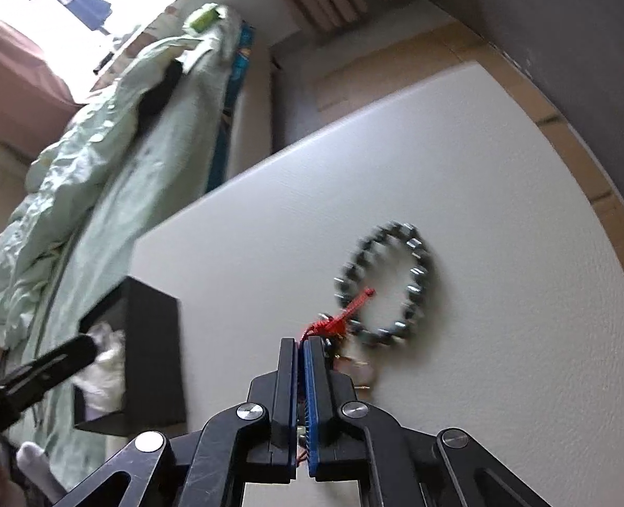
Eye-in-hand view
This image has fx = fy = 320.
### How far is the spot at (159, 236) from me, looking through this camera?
0.35 meters

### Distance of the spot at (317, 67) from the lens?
1.24 meters

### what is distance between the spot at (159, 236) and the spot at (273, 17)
1.48 meters

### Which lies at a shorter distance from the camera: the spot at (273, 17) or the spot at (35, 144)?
The spot at (273, 17)

